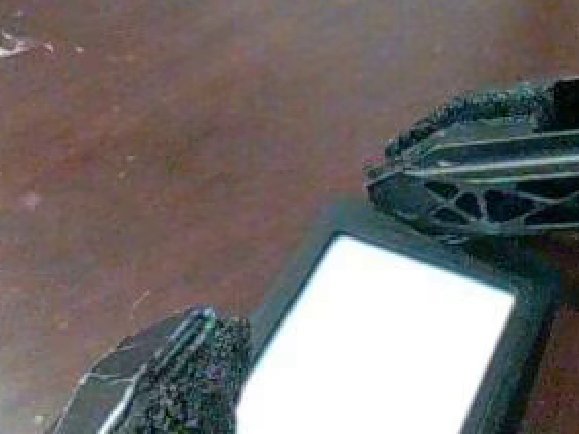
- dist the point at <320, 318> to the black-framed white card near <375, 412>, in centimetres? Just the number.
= 2.9
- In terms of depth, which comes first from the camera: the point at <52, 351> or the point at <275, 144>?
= point at <52, 351>
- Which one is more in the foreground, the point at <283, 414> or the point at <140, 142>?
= point at <283, 414>
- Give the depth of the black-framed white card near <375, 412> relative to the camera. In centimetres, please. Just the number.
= 19.2
